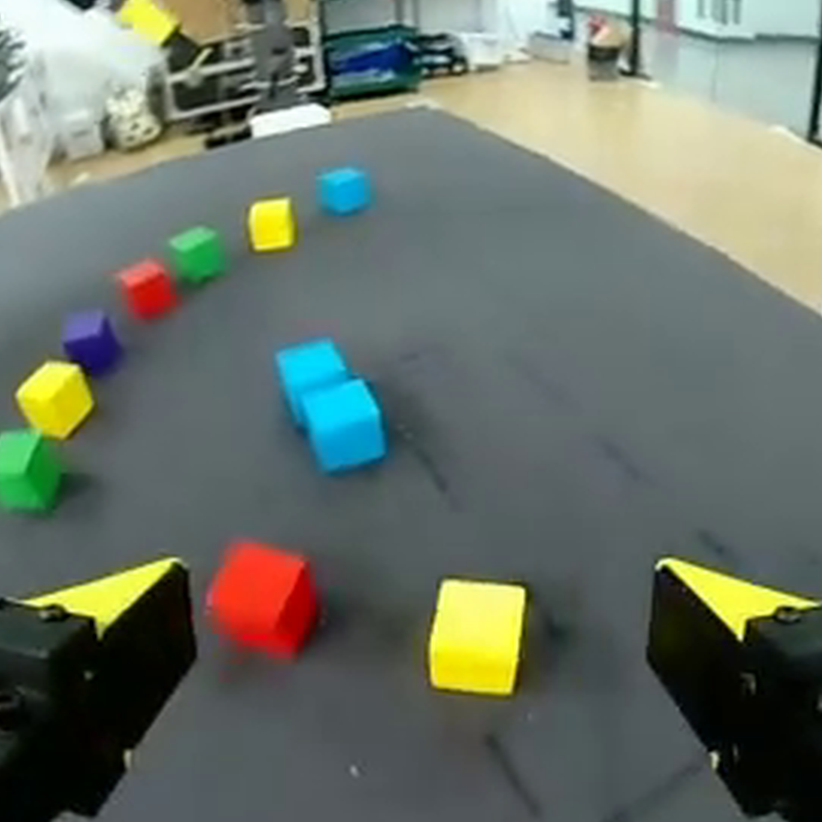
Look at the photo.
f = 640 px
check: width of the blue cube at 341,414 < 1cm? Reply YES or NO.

NO

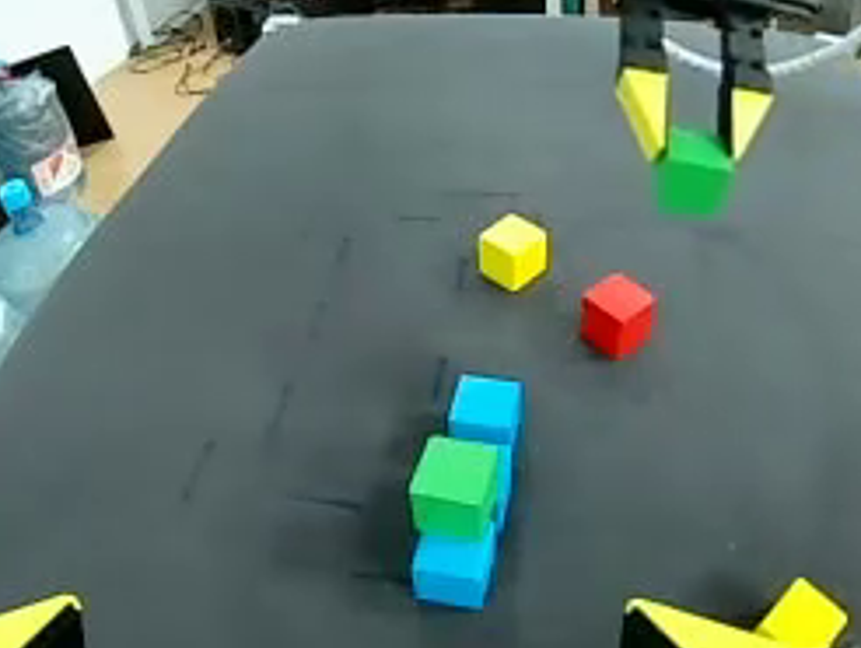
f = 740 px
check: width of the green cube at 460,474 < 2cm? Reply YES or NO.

NO

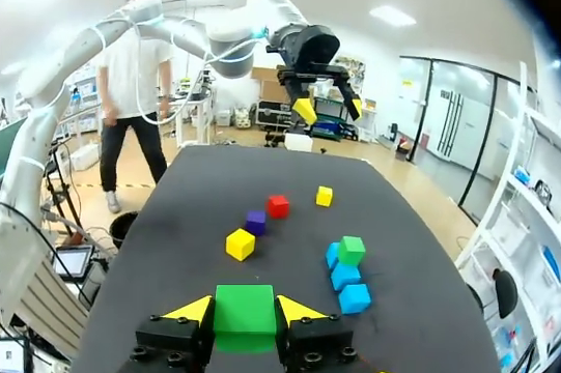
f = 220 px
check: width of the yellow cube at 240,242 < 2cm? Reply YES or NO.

NO

